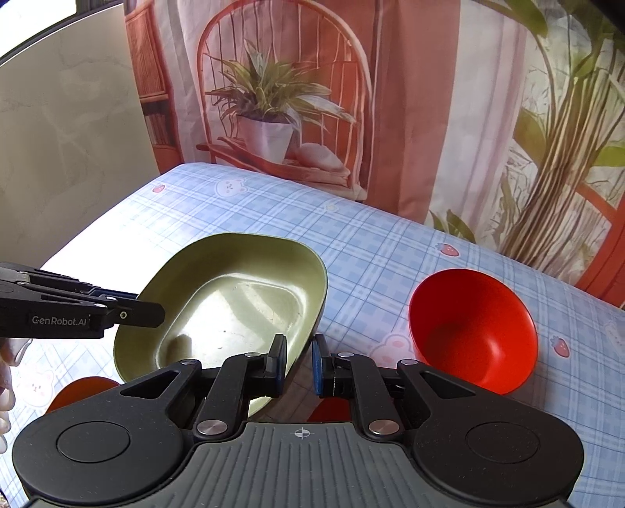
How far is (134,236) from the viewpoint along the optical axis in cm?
37.5

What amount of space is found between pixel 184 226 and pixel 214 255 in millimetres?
198

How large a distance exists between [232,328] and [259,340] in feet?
0.078

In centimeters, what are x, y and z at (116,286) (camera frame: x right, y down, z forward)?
(-22.4, 1.6, 30.9)

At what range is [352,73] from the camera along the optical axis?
14.13 inches

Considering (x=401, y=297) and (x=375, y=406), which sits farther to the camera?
(x=401, y=297)

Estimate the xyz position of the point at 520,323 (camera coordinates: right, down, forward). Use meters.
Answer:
(0.193, 0.044, 0.197)

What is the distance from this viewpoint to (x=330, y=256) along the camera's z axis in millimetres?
327

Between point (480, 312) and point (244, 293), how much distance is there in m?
0.211

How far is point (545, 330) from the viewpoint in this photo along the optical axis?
0.233 meters

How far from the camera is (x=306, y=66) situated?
0.390 metres

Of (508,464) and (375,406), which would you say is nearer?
(508,464)

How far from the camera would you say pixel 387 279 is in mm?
299

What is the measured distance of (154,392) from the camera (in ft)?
0.234

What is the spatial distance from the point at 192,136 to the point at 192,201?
0.381m

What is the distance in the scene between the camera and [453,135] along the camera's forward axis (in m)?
0.341

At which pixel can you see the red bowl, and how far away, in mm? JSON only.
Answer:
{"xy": [473, 332], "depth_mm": 239}

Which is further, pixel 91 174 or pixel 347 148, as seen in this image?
pixel 91 174
